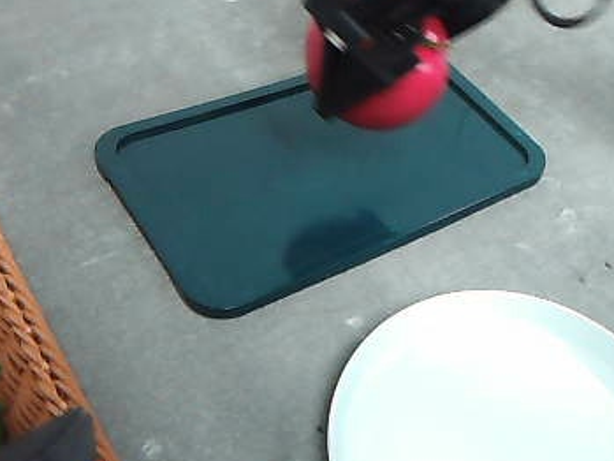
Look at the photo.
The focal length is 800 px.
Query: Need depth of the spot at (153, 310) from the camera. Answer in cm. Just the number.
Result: 44.4
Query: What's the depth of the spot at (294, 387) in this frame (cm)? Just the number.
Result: 41.6
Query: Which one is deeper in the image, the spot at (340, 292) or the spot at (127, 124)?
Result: spot at (127, 124)
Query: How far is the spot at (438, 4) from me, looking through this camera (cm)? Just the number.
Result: 41.3
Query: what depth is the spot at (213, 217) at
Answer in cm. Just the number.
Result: 48.7
